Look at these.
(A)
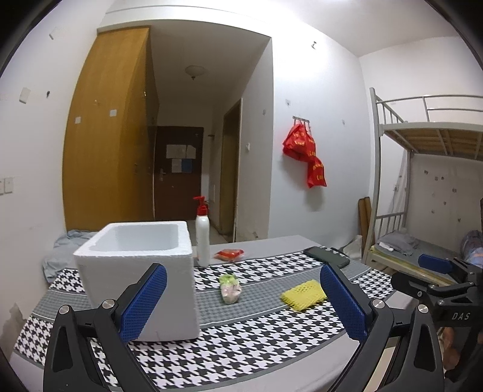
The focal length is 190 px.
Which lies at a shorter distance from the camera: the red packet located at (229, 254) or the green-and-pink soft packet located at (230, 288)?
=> the green-and-pink soft packet
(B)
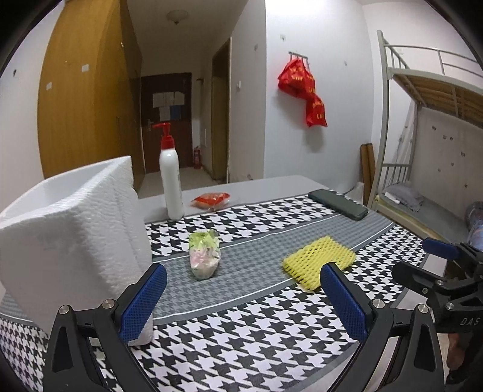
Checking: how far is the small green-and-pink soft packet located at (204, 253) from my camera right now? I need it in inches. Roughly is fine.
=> 10 inches
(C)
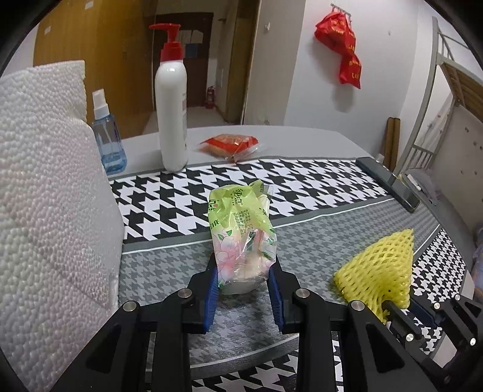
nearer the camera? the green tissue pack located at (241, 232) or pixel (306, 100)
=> the green tissue pack located at (241, 232)
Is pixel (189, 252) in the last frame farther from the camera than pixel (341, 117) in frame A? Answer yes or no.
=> no
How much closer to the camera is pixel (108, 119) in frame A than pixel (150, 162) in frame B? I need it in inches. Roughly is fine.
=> 92 inches
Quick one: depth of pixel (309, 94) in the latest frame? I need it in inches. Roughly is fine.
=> 42 inches
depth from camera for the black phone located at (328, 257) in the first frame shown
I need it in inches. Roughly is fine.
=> 22 inches
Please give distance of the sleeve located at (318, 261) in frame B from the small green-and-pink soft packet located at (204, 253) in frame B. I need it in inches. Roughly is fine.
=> 6 inches
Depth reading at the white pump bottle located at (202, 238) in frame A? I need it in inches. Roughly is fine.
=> 19 inches
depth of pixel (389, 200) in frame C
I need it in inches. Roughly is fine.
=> 10 inches
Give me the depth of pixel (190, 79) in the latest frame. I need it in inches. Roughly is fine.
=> 109 inches
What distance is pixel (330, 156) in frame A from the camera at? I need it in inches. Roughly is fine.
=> 70 inches
